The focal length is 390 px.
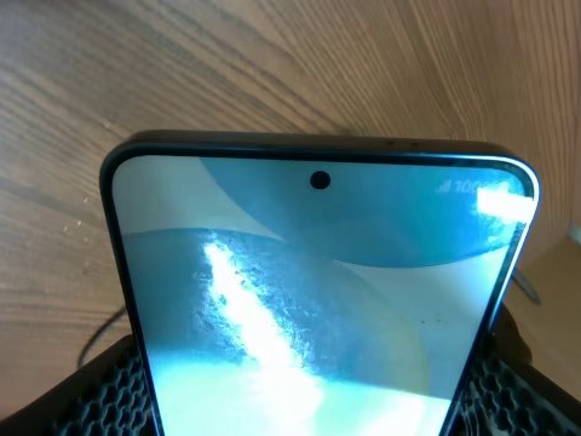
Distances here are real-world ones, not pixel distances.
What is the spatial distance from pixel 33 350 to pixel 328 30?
1.284 feet

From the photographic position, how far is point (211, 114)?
28.9 cm

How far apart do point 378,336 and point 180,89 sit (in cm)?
23.6

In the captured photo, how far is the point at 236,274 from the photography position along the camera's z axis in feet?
0.243

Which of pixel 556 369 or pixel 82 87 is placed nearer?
pixel 82 87

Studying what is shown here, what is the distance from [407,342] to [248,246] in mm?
39

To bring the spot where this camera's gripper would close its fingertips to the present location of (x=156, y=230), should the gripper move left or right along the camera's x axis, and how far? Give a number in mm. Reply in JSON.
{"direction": "left", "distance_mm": 24}

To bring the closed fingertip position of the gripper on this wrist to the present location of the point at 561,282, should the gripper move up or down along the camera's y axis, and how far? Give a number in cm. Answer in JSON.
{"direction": "down", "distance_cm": 11.2}

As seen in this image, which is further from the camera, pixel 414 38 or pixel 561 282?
pixel 561 282

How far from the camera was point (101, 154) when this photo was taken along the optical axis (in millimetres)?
273

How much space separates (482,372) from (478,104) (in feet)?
1.338

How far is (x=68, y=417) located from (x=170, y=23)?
229 millimetres

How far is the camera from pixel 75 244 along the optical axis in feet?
1.033

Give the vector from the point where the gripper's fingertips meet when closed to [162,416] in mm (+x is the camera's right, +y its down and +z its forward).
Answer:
(-31, 14, 0)

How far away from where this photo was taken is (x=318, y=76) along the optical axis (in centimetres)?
30.7

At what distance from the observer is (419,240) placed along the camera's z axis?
7.0cm

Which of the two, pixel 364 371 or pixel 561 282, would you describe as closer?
pixel 364 371

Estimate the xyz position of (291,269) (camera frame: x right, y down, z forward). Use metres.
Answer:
(0.000, 0.010, 0.073)

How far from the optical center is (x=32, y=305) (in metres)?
0.339

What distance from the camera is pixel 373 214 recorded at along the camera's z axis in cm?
6.7

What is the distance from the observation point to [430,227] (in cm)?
6.8

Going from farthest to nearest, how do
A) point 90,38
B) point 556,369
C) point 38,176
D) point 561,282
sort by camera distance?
point 561,282 > point 556,369 > point 38,176 > point 90,38

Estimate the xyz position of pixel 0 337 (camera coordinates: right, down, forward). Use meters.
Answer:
(-0.257, 0.106, 0.348)

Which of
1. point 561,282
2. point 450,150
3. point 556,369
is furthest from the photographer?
point 561,282

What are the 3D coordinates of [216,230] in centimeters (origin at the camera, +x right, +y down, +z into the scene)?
(-1.3, 0.2, 6.9)

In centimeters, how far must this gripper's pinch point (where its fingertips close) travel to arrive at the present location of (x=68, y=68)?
22.2

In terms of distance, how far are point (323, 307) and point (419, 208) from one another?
0.087 feet
